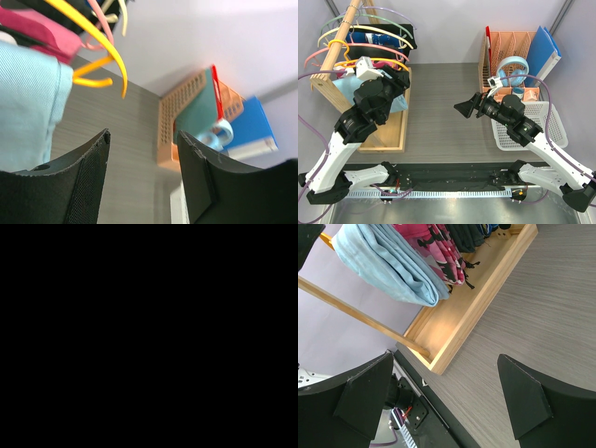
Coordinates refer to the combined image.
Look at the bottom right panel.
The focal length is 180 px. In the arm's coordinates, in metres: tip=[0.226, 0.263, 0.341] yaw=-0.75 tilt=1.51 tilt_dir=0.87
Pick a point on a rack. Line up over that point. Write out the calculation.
Rack: pixel (470, 312)
Going straight down, the gripper lands at: (544, 421)
Offset right in the picture ≈ -0.109 m
Offset up in the picture ≈ 0.305 m
Picture right, in the arm's axes = (cos(yaw), sin(yaw)) = (cos(-0.75), sin(-0.75)) = (0.732, -0.682)
Picture up, in the arm's axes = (-sin(yaw), cos(yaw)) = (0.682, 0.732)
Move = offset right · picture right + offset up · picture up = -0.109 · (0.732, -0.682) + 0.305 · (0.682, 0.732) = (0.128, 0.298) m
Goal = tip + move = (0.226, 0.263) + (0.128, 0.298) = (0.354, 0.561) m
Length of the move = √(0.128² + 0.298²) = 0.324 m
Lined up to begin with (within 0.02 m)? 0.324 ≥ 0.02, so no
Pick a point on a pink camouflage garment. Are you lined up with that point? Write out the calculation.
Pink camouflage garment: pixel (433, 252)
Going straight down, the gripper lands at: (544, 421)
Offset right in the picture ≈ -0.086 m
Offset up in the picture ≈ 0.334 m
Picture right, in the arm's axes = (cos(yaw), sin(yaw)) = (cos(-0.75), sin(-0.75)) = (0.732, -0.682)
Picture up, in the arm's axes = (-sin(yaw), cos(yaw)) = (0.682, 0.732)
Move = offset right · picture right + offset up · picture up = -0.086 · (0.732, -0.682) + 0.334 · (0.682, 0.732) = (0.165, 0.303) m
Goal = tip + move = (0.226, 0.263) + (0.165, 0.303) = (0.391, 0.566) m
Length of the move = √(0.165² + 0.303²) = 0.345 m
Lined up (within 0.02 m)? 0.345 ≥ 0.02, so no
